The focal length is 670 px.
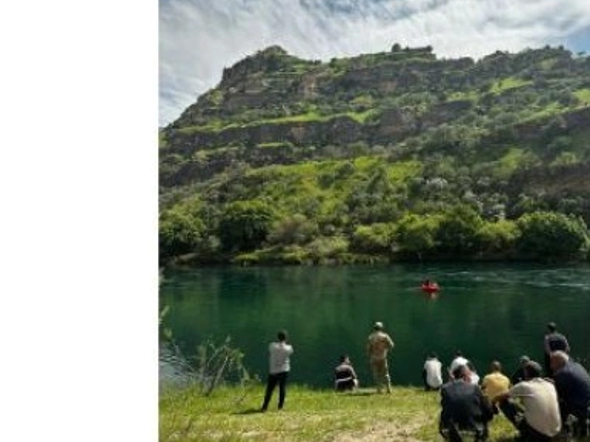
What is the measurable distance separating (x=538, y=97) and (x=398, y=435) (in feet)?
147

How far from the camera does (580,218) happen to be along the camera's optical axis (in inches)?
1330

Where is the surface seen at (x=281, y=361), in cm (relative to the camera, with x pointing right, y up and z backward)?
(-17, -187, -902)

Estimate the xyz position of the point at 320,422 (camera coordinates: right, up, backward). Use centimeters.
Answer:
(30, -238, -789)

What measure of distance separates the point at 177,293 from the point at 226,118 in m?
31.0

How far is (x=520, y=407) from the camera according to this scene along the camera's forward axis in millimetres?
6201

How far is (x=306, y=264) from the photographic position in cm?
3654

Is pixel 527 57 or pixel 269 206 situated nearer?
pixel 269 206

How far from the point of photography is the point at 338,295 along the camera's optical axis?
28595 millimetres

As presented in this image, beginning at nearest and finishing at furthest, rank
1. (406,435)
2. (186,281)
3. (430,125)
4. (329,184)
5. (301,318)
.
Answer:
(406,435) → (301,318) → (186,281) → (329,184) → (430,125)

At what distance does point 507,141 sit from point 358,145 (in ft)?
44.9

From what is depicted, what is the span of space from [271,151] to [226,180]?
10.1 m

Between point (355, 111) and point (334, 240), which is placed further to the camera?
point (355, 111)

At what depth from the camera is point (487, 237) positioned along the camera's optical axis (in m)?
33.4

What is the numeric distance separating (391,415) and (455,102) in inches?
1966

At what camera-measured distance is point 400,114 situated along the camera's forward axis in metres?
56.1

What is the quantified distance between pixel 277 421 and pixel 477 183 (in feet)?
117

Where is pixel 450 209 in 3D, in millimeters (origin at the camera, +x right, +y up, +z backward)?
(8452, 634, -35771)

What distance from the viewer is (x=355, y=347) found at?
19.5 metres

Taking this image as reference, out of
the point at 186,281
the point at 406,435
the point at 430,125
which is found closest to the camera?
the point at 406,435

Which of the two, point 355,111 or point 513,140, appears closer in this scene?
point 513,140

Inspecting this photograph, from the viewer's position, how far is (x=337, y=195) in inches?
1648

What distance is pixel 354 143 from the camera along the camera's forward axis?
55.8 meters
